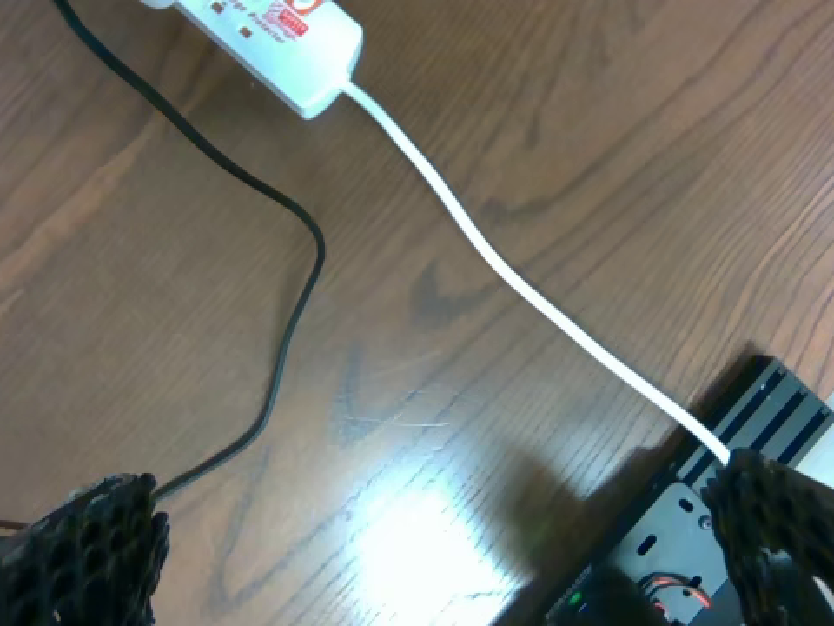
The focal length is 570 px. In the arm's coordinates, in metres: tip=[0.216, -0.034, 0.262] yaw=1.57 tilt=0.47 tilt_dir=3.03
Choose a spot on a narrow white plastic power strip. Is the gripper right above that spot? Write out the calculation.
Narrow white plastic power strip: at (350, 89)
Spot straight below the gripper: (396, 381)
Gap right in the image: about -0.030 m
Gap up in the image: about 0.183 m
Image right, in the arm's axes = (cos(yaw), sin(yaw)) = (cos(1.57), sin(1.57)) = (0.001, 1.000)
Image up, in the arm's axes = (-sin(yaw), cos(yaw)) = (-1.000, 0.001)
Move = gap right * image right + gap up * image up = -0.030 * (0.001, 1.000) + 0.183 * (-1.000, 0.001) = (-0.183, -0.030) m
Target = tip + move = (0.216, -0.034) + (-0.183, -0.030) = (0.033, -0.064) m
Distance to move = sqrt((-0.183)^2 + (-0.030)^2) = 0.185 m
Lined up (within 0.02 m)? 0.185 >= 0.02, so no
